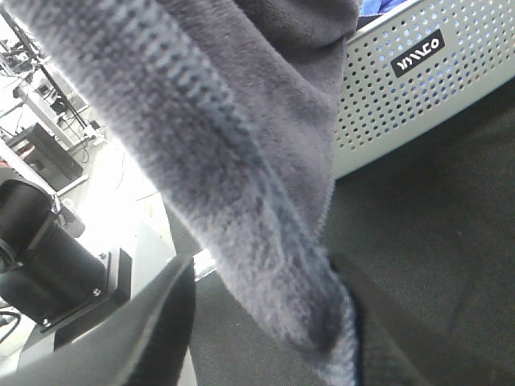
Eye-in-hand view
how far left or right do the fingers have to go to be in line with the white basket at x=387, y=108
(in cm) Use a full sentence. Relative to the jaws, the side-to-side position of the white basket at x=387, y=108 is 14.2 centimetres to the right.
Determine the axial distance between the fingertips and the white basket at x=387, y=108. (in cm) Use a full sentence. Along where the gripper points, the separation between its tips and the white basket at x=387, y=108 is 31.6 centimetres.
